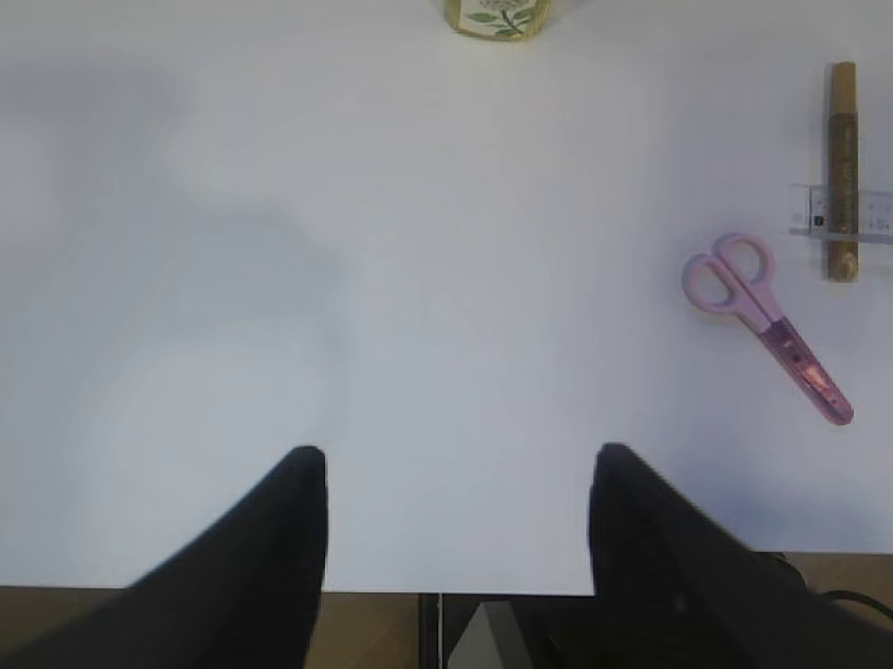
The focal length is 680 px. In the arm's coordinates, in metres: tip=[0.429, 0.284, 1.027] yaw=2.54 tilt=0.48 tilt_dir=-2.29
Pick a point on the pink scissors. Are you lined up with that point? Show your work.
Pink scissors: at (769, 319)
Spot straight below the gripper: (423, 421)
Offset right in the image ≈ 0.197 m
Offset up in the image ≈ 0.060 m
Image right, in the arm's axes = (cos(yaw), sin(yaw)) = (cos(2.54), sin(2.54)) = (-0.824, 0.566)
Image up, in the arm's axes = (-sin(yaw), cos(yaw)) = (-0.566, -0.824)
Move = offset right × image right + offset up × image up = 0.197 × (-0.824, 0.566) + 0.060 × (-0.566, -0.824) = (-0.196, 0.062) m
Goal = tip + move = (0.429, 0.284) + (-0.196, 0.062) = (0.233, 0.346) m
Length of the move = √((-0.196)² + 0.062²) = 0.206 m
Lined up (within 0.02 m)? 0.206 ≥ 0.02, so no
